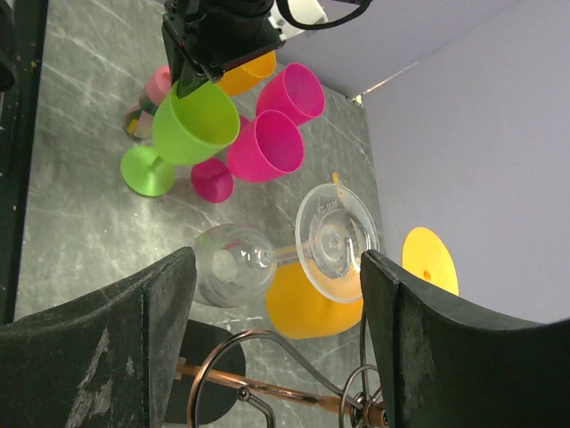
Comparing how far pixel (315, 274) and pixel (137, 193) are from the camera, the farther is pixel (137, 193).
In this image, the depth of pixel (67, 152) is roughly 42.4 cm.
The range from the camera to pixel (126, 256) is 44.2 cm.
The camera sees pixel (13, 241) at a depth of 37.5 cm.
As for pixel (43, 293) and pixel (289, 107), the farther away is pixel (289, 107).
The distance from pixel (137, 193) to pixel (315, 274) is 36.5 cm.
